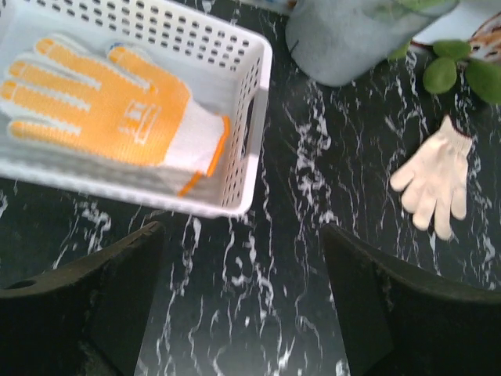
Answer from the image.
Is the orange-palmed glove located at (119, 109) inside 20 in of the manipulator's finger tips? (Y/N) Y
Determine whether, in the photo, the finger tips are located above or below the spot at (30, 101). below
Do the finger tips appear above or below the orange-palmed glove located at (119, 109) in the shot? below
